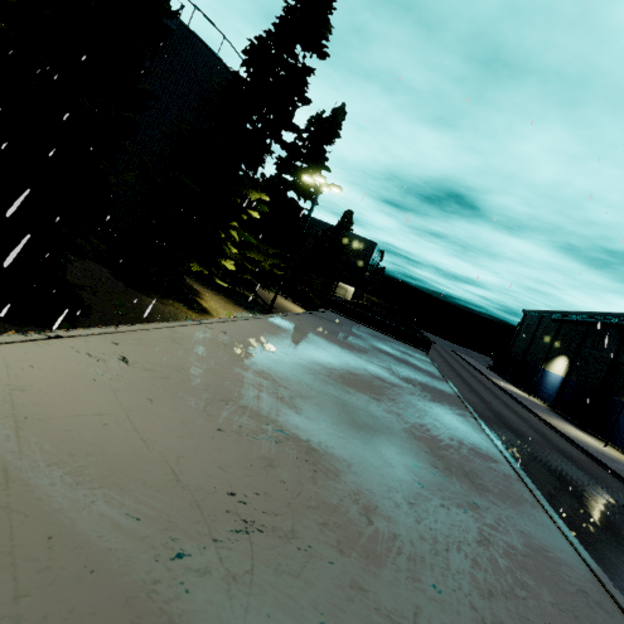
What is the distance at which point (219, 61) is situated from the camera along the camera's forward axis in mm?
22000

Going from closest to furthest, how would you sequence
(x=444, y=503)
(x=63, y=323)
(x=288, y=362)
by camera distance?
(x=444, y=503)
(x=288, y=362)
(x=63, y=323)

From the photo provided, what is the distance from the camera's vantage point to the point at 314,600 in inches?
35.6

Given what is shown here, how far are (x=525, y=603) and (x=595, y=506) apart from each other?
23.4m

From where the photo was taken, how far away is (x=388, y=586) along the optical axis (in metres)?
1.03

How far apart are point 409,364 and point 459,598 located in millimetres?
4597

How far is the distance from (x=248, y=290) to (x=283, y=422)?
28.2 m

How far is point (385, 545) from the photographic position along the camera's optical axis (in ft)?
3.95

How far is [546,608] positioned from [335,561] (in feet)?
2.33

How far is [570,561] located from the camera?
1566mm

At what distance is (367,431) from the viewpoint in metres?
2.13

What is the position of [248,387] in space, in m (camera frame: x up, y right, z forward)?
(-0.38, -0.31, 2.08)

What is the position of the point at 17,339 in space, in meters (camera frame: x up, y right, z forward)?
(-0.10, -1.08, 1.57)

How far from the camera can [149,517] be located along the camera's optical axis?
3.16ft

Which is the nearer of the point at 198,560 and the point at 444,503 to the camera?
the point at 198,560

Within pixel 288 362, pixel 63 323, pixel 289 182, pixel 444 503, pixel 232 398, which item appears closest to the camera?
pixel 444 503

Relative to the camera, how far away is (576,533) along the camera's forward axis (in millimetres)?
14311

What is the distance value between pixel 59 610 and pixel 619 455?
169ft

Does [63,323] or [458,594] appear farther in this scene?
[63,323]

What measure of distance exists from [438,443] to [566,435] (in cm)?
4236

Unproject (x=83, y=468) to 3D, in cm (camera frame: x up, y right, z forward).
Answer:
(-38, -55, 104)

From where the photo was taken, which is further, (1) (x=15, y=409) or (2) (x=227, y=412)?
(2) (x=227, y=412)

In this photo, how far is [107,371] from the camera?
163 cm
